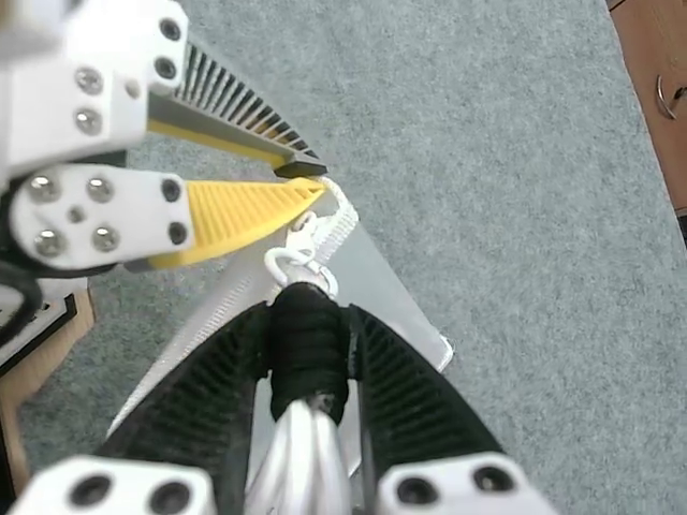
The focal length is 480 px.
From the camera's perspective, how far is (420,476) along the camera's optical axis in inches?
3.01

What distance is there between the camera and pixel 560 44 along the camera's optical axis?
448 millimetres

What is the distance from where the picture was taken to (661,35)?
108.4 cm

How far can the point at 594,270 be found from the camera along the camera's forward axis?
414 millimetres

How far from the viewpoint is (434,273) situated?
373mm

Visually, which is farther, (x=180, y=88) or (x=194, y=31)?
(x=194, y=31)

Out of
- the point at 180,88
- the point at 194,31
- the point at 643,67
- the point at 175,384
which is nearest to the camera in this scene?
the point at 175,384

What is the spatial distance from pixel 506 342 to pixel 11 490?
34.1 cm

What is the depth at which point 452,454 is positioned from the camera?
3.30 inches

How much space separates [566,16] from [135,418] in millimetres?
509

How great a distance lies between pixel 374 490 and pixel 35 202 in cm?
9.2

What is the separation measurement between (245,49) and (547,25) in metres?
0.281

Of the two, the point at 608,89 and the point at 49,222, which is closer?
the point at 49,222

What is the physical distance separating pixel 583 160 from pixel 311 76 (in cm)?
24.9

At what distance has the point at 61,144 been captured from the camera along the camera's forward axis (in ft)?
0.352

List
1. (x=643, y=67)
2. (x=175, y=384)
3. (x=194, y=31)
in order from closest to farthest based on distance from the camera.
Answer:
(x=175, y=384) → (x=194, y=31) → (x=643, y=67)

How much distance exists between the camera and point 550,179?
0.418m

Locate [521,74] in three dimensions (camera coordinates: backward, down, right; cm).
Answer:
(-42.9, -16.2, 15.0)

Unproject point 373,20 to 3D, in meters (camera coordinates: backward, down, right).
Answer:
(-0.396, -0.193, 0.017)

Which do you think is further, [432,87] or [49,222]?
[432,87]

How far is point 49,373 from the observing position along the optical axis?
293 mm

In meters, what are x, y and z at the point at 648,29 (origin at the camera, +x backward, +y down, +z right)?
(-1.105, -0.524, 0.680)

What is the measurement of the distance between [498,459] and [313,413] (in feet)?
0.159
